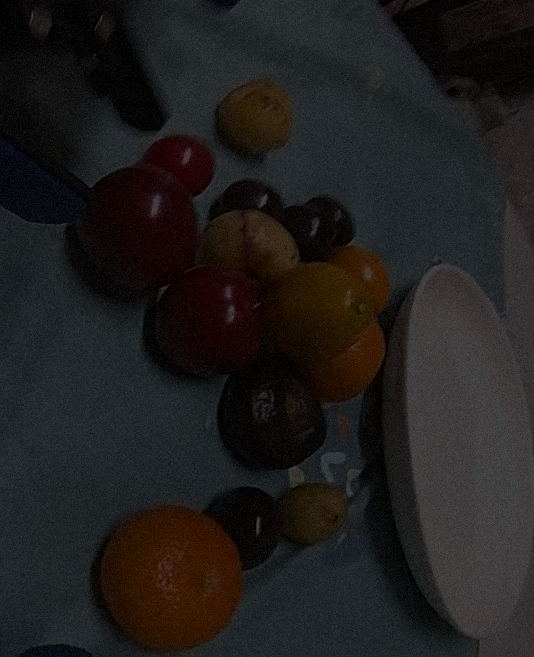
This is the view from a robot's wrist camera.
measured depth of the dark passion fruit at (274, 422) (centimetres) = 18.8
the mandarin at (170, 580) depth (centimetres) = 12.4
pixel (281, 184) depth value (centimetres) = 27.1
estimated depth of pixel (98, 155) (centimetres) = 18.7
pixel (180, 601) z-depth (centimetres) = 12.3
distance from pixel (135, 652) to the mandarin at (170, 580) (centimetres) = 3.2
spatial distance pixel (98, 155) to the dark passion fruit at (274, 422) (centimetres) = 12.5
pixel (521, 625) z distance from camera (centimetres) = 40.0
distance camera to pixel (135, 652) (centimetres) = 12.7
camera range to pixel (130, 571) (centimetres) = 12.4
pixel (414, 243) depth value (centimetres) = 38.0
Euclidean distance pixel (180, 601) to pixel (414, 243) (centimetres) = 32.3
